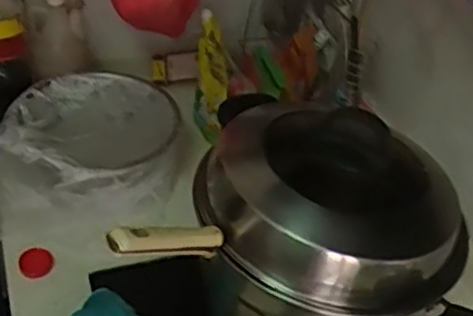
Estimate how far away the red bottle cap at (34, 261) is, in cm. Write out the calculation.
Opposite edges: (18, 263), (54, 263)
Actual span ~ 4.8 cm
Span in pixels = 54 - 18 = 36 px
Focal length ~ 640 px
Depth = focal length * actual span / span in pixels = 640 * 4.8 / 36 = 85.3 cm
